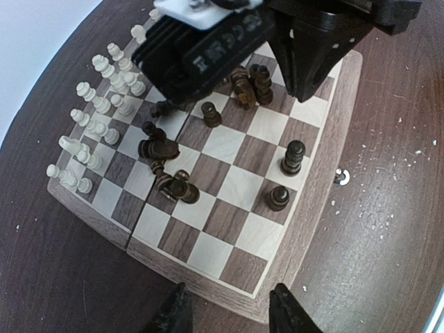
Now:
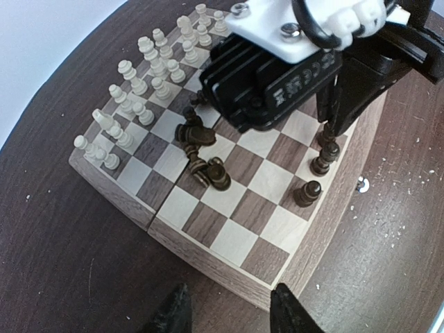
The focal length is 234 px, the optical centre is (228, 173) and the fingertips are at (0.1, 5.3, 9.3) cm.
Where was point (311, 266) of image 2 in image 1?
[292, 271]
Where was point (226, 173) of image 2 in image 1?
[192, 186]
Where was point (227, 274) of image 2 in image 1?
[207, 287]
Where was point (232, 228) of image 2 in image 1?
[206, 241]
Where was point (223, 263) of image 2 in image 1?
[202, 276]
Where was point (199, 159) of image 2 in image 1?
[165, 175]
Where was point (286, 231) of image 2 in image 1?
[262, 238]
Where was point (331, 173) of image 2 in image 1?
[304, 171]
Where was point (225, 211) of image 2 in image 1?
[197, 224]
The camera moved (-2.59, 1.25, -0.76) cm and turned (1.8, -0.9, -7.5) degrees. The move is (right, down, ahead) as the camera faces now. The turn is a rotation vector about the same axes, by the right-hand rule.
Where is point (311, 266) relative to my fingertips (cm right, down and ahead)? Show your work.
Match in image 1: (292, 271)
Lens distortion: too large to triangulate
Depth ~ 17.5 cm
Right of the camera ~ 6.9 cm
Down from the camera ~ 7.7 cm
From the fingertips = (right, down, depth) - fingertips = (6.9, 7.7, 17.5) - (0.1, 5.3, 9.3) = (6.8, 2.4, 8.2) cm
Between the fingers? no
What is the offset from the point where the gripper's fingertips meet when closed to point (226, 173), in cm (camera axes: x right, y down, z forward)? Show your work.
Match in image 1: (192, 186)
Lens distortion: small
Corrected for the turn = (192, 186) rotated by (-1.8, 0.9, 7.5) degrees = (194, 189)
Shift in x = 194 - 226 = -32 px
Pixels from centre = 194 - 228 = -34 px
Depth = (focal length * move right - pixels from centre * move ahead) / shift = (234 * (-2.59) - (-34) * (-0.76)) / (-32) = (-606.06 - 25.84) / (-32) = -631.9 / (-32) = 19.7 cm
Right of the camera = (x - centre x) * depth / focal length = (226 - 228) * 19.7 / 234 = -0.2 cm
Down from the camera = (y - centre y) * depth / focal length = (173 - 173) * 19.7 / 234 = 0.0 cm
From the fingertips = (right, down, depth) - fingertips = (-0.2, 0.0, 19.7) - (0.1, 5.3, 9.3) = (-0.3, -5.3, 10.4) cm
Between the fingers? no
